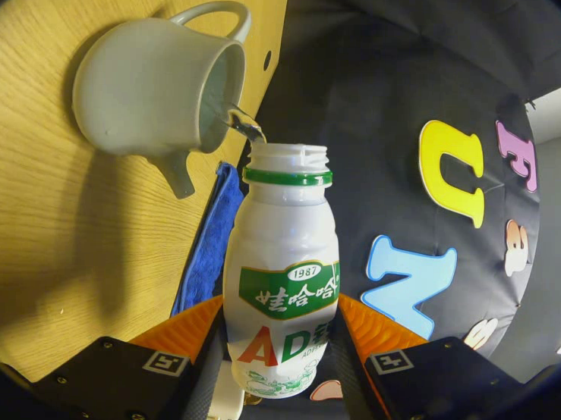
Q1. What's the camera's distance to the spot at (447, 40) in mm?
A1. 402 mm

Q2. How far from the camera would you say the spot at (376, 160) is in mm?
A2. 511 mm

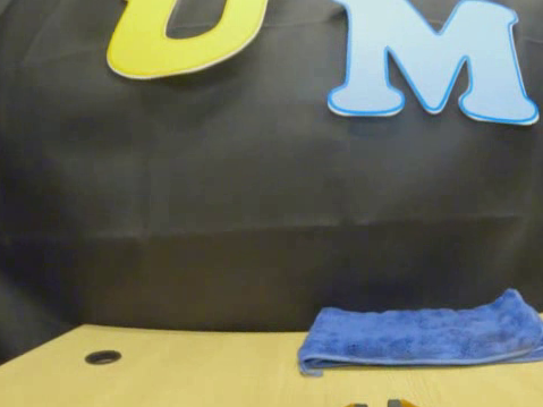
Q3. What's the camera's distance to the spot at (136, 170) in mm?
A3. 598 mm

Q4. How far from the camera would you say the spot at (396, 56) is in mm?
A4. 562 mm

